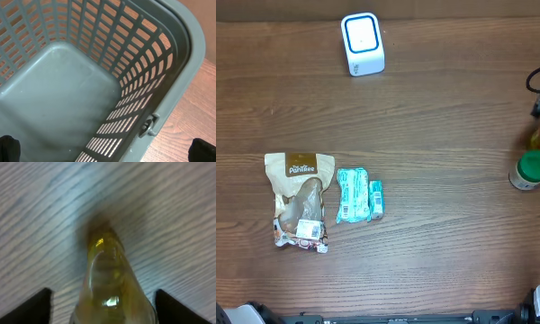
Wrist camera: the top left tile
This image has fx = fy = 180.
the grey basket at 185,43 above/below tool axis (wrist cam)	up 18 millimetres
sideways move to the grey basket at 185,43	right 103 millimetres
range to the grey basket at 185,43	223 millimetres
